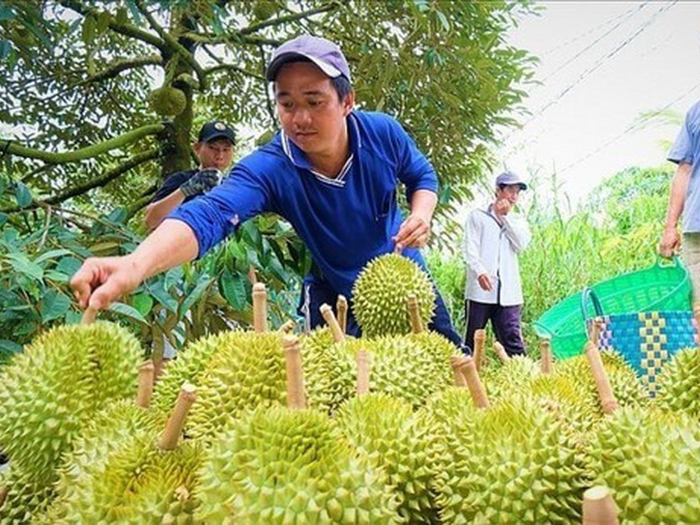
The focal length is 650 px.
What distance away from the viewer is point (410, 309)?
1022 millimetres

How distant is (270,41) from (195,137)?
115 centimetres

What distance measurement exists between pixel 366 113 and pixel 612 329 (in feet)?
2.56

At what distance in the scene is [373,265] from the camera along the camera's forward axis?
122 centimetres

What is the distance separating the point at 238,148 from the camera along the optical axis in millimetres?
4833

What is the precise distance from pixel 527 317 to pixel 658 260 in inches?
117

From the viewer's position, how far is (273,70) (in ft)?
4.03

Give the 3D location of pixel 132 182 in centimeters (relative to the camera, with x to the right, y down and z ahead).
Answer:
(-143, -52, 434)

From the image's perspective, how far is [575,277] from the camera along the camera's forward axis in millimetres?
5089

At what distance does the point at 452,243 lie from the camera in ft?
15.1

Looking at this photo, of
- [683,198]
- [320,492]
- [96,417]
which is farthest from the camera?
[683,198]

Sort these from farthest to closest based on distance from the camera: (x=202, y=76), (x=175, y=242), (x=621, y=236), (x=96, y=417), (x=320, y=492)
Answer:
(x=621, y=236), (x=202, y=76), (x=175, y=242), (x=96, y=417), (x=320, y=492)

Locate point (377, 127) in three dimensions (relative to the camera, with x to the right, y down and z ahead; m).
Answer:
(0.06, -0.31, 1.51)

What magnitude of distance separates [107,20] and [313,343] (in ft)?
6.68

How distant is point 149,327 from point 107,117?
251 cm

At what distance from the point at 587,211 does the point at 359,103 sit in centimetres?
295

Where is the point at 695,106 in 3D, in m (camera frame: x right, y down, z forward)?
(1.30, -0.59, 2.41)

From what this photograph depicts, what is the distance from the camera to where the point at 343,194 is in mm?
1424

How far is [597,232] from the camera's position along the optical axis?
5545mm

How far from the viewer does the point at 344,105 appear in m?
1.34

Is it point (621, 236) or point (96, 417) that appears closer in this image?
point (96, 417)

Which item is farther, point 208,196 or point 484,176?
point 484,176
